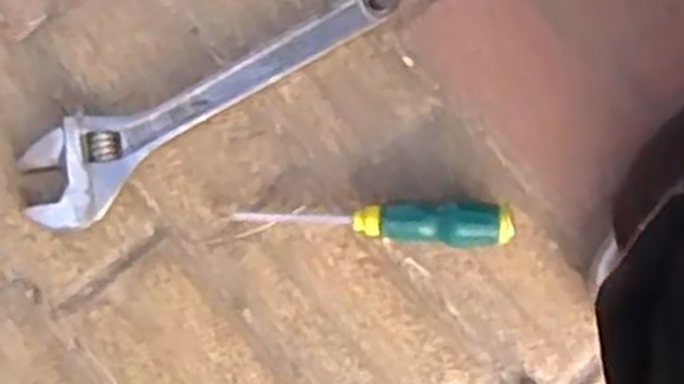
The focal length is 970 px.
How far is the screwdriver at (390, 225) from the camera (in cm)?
64.8
